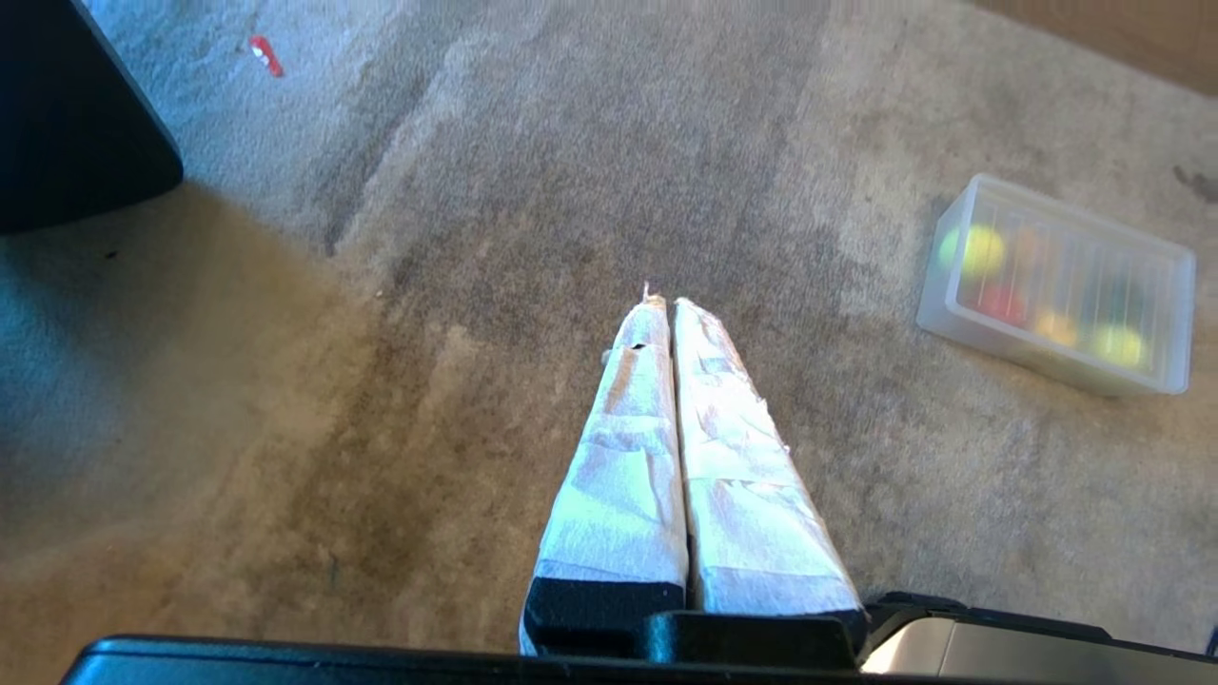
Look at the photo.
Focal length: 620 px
For my lab report, what is the width of the box @ (1029, 351)?
a. 8 inches
b. 1 inch
c. 2 inches
d. 4 inches
Answer:
a
What distance separates the box @ (1029, 351) from the camera?
a. 58 inches
b. 27 inches
Answer:
b
